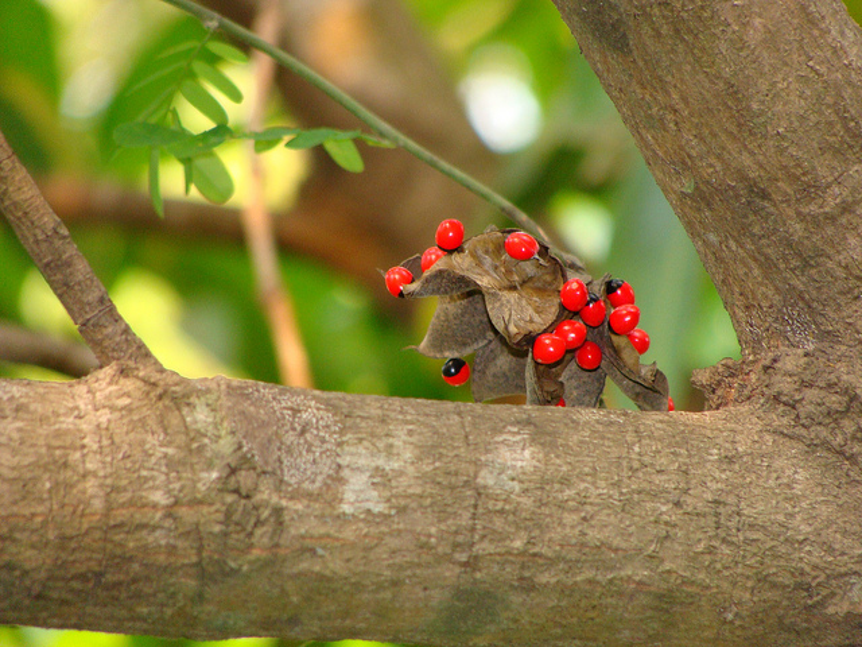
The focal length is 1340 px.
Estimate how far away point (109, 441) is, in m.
0.210
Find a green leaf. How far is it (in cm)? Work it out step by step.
Position in the image: (147, 135)
Endpoints: (113, 134), (190, 138)
Size in pixels = sqrt((190 - 113)^2 + (138 - 134)^2) = 77 px
Physical size: about 1.6 cm
Distance from the camera = focal length * physical size / size in pixels = 1340 * 1.6 / 77 = 27.8 cm
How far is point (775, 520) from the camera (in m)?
0.229
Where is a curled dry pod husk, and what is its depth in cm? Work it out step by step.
Position in the image: (515, 320)
Endpoints: (407, 260), (666, 409)
Size in pixels = sqrt((666 - 407)^2 + (409 - 260)^2) = 299 px
Physical size: about 5.8 cm
Distance from the camera = focal length * physical size / size in pixels = 1340 * 5.8 / 299 = 26.0 cm
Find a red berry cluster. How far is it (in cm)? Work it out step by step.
Position in the image: (569, 299)
Endpoints: (393, 267), (647, 340)
Size in pixels = sqrt((647 - 393)^2 + (340 - 267)^2) = 264 px
Physical size: about 5.0 cm
Distance from the camera = focal length * physical size / size in pixels = 1340 * 5.0 / 264 = 25.4 cm
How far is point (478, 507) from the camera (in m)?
0.220
